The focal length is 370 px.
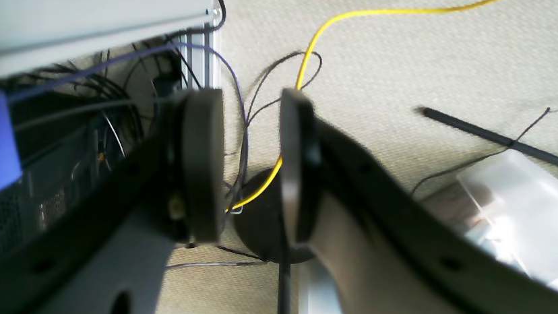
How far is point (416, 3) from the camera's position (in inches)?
23.67

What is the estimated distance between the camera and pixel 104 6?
0.767ft

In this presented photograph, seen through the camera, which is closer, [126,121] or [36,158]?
[36,158]

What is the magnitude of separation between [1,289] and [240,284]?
0.854 m

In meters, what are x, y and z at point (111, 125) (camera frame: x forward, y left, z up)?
(0.653, 0.308, 0.058)

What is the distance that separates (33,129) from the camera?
0.527 meters

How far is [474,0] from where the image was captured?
1.963 feet

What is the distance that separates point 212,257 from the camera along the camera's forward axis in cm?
82.9

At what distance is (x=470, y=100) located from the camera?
2.182 feet

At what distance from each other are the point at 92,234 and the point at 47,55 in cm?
17.0

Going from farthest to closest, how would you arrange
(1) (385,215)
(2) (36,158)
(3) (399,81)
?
(3) (399,81) → (2) (36,158) → (1) (385,215)

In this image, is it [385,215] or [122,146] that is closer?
[385,215]

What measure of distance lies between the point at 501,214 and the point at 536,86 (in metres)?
0.234

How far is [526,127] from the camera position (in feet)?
2.239

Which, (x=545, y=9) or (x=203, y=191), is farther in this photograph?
(x=545, y=9)

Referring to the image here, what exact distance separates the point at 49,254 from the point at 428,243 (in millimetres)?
63

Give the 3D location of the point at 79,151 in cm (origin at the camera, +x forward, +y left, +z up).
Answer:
(57.6, 32.4, 0.9)

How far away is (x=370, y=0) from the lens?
0.600m

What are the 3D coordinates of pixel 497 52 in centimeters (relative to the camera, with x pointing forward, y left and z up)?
(63.1, -35.9, 17.4)

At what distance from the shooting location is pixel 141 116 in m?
0.682

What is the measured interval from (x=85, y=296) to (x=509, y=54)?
732 millimetres

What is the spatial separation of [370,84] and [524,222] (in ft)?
1.001

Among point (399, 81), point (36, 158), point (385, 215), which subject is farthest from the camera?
point (399, 81)
